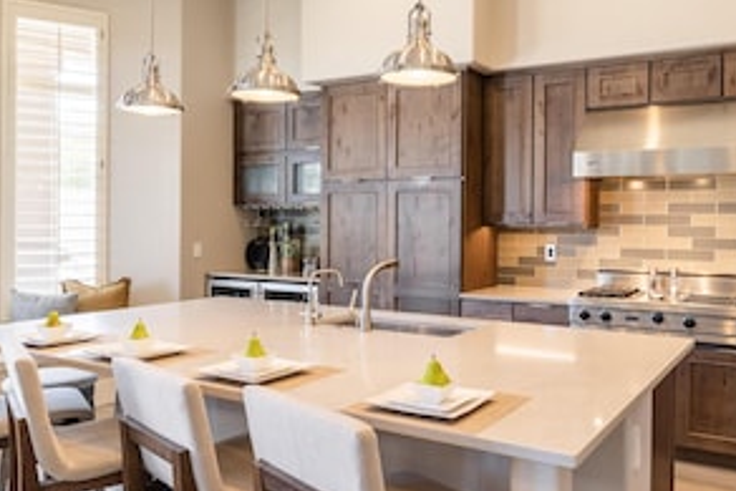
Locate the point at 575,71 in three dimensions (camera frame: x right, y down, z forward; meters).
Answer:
(1.38, -1.15, 4.38)

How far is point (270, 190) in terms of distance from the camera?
5.97 m

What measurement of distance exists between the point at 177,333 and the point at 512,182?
2.58m

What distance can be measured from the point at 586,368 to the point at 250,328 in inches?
58.9

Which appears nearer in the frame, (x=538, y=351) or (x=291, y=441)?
(x=291, y=441)

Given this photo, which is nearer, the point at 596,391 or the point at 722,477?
the point at 596,391

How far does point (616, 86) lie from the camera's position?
4.24 m

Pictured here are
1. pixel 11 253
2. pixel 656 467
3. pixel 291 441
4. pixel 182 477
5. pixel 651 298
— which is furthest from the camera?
pixel 11 253

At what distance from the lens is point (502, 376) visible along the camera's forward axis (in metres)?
2.14

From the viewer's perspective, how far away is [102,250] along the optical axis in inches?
227

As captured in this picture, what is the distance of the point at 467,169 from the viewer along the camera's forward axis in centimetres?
454

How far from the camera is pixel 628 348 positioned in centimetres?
249

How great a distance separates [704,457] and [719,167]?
5.50 ft

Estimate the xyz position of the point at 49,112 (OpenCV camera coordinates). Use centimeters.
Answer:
(-243, -104, 548)

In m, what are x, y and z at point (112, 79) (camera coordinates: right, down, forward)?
(-2.05, -1.36, 5.71)

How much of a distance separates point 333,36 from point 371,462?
4.11m

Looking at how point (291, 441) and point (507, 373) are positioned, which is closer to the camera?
point (291, 441)

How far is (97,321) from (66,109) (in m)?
2.84

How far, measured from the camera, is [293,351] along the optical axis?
8.46ft

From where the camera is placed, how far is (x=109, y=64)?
571 centimetres

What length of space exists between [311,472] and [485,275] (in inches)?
135

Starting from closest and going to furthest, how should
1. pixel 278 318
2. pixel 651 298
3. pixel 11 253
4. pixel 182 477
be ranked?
pixel 182 477 → pixel 278 318 → pixel 651 298 → pixel 11 253

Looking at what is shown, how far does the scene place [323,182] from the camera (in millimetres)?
5201
